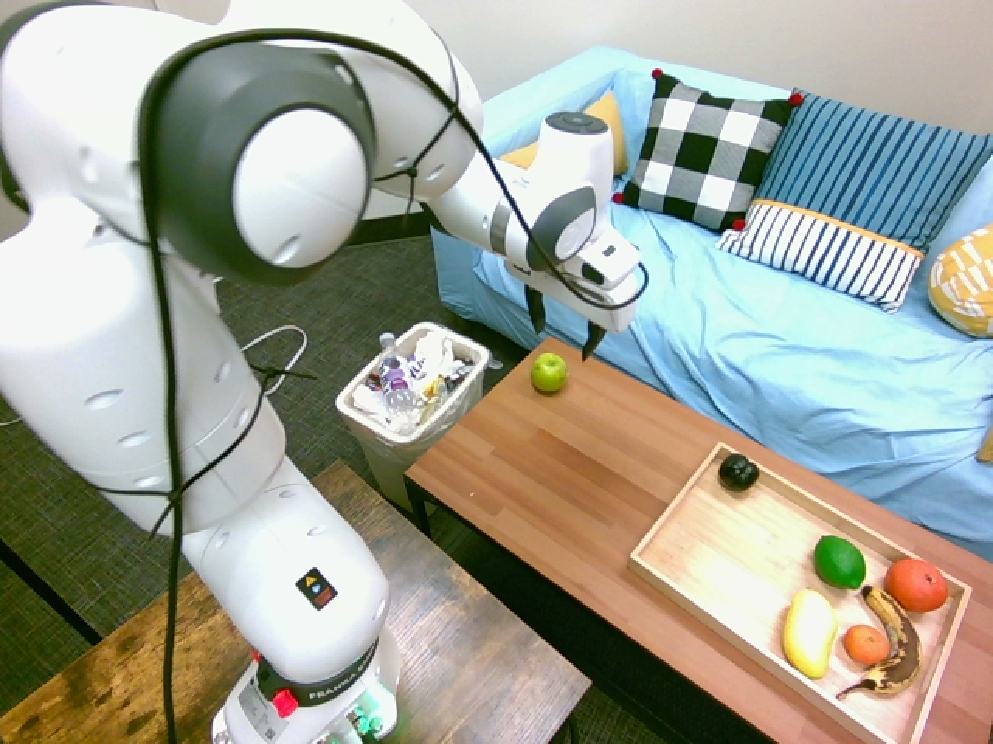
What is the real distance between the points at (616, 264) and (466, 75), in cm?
35.3
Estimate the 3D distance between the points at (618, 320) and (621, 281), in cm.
5.2
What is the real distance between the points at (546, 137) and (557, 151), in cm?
2.3
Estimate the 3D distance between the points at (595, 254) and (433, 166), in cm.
34.2
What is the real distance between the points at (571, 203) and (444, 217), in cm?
14.5
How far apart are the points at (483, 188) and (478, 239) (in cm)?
5.6
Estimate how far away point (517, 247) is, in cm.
64.5
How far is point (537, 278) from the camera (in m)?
0.851
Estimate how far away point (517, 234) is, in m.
0.636
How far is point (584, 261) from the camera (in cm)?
73.8
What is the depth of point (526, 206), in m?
0.626
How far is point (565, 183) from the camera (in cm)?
63.8
